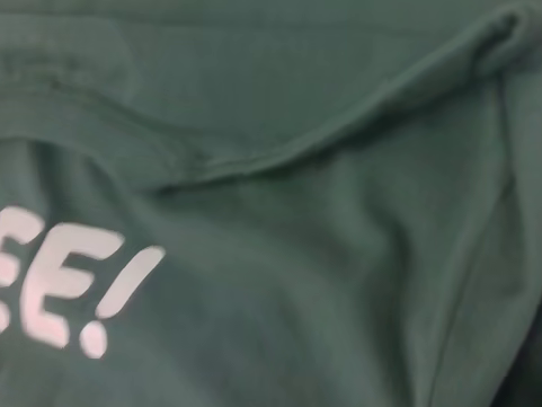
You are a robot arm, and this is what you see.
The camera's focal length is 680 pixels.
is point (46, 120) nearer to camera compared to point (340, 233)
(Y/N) N
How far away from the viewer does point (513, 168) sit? Estimated at 23.4 cm.
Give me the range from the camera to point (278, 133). That's 27.6 cm.
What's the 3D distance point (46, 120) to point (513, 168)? Straight line: 20.9 cm.
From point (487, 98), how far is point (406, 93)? ~2.8 cm
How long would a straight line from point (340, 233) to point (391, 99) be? approx 5.4 cm
